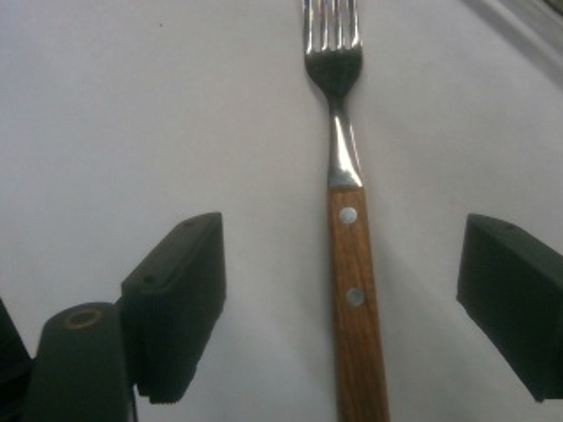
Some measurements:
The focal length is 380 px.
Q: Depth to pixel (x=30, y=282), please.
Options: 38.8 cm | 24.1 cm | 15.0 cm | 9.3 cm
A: 15.0 cm
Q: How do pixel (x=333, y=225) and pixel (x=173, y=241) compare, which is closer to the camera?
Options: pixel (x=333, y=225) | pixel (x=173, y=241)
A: pixel (x=173, y=241)
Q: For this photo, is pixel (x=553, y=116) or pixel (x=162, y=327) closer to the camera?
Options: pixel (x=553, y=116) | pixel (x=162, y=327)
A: pixel (x=162, y=327)
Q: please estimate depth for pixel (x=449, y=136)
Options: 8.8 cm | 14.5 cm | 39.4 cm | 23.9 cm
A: 14.5 cm
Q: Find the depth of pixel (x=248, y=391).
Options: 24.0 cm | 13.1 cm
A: 13.1 cm
